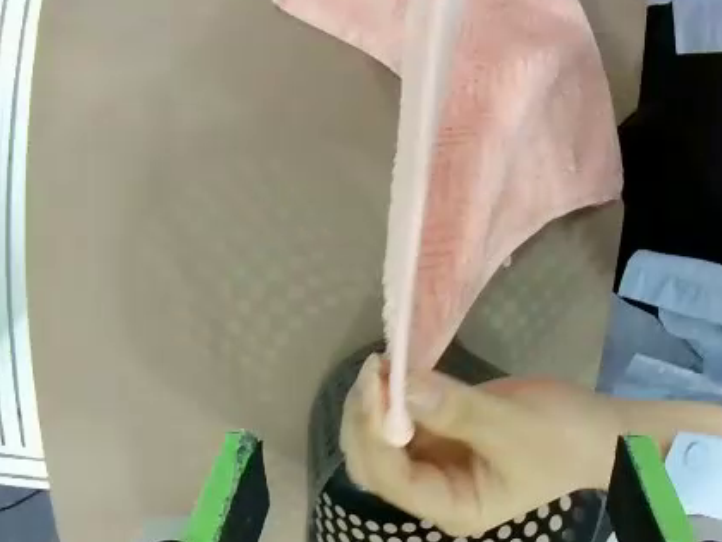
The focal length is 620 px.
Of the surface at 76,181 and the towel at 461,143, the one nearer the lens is the towel at 461,143.
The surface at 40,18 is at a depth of 47.6 centimeters.
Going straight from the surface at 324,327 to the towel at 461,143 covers 24.8 centimeters.
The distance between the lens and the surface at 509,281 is 60.4 centimeters.
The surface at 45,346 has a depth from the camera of 53.7 centimeters.
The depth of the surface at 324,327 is 58.0 centimeters.
